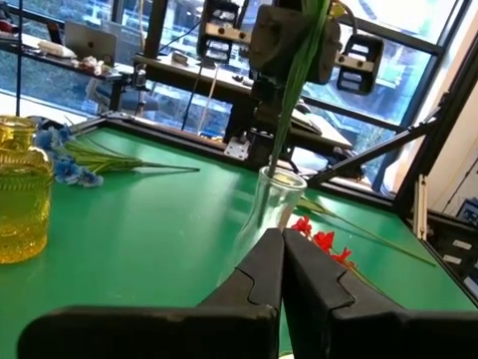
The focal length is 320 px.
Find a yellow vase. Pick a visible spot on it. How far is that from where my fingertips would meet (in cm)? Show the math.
Where the fingertips would meet: pixel (281, 240), depth ≈ 11.0 cm
Yellow vase: pixel (8, 166), depth ≈ 28.0 cm
Forward = object depth - fingertip depth = 28.0 - 11.0 = 17.0 cm
Right of the fingertips ≈ -22.3 cm
Down from the fingertips ≈ -3.5 cm
Distance = √(forward² + right² + down²) = √(17.0² + (-22.3)² + (-3.5)²) = 28.3 cm
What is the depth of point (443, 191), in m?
3.172
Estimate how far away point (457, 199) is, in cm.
315.0
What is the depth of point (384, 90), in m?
3.074
